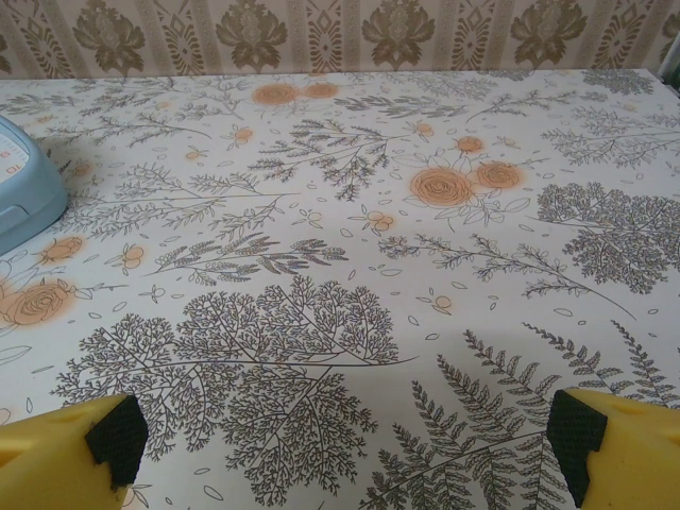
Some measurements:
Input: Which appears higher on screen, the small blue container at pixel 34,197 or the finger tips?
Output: the small blue container at pixel 34,197
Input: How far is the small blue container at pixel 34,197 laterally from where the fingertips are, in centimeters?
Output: 17.9 to the left
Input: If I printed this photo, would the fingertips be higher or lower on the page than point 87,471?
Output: higher
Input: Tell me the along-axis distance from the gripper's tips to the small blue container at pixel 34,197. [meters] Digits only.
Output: 0.161
